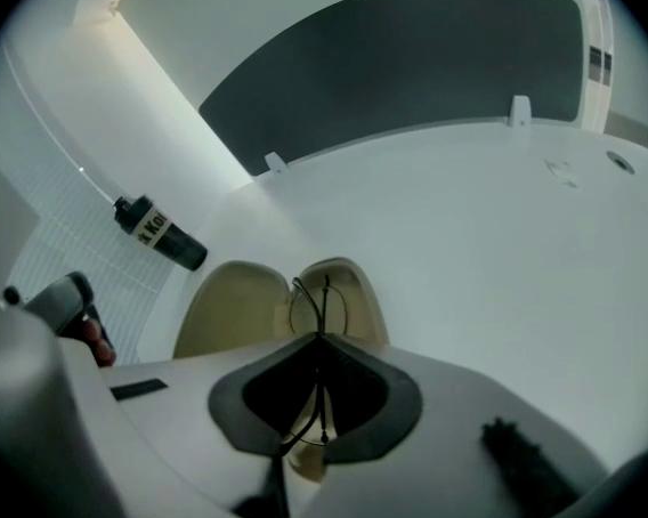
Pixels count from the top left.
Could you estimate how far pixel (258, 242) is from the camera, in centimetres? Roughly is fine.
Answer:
Pixel (258, 242) lies at roughly 28 cm from the camera.
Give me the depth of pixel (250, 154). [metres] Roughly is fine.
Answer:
Looking through the camera, pixel (250, 154) is about 0.38 m away.
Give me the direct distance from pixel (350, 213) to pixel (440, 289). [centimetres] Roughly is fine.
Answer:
The distance of pixel (350, 213) from pixel (440, 289) is about 14 cm.
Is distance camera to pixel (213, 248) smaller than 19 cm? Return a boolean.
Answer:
False
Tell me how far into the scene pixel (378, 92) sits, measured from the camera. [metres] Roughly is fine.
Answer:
The estimated depth of pixel (378, 92) from the camera is 0.21 m.
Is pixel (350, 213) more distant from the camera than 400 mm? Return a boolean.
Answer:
False
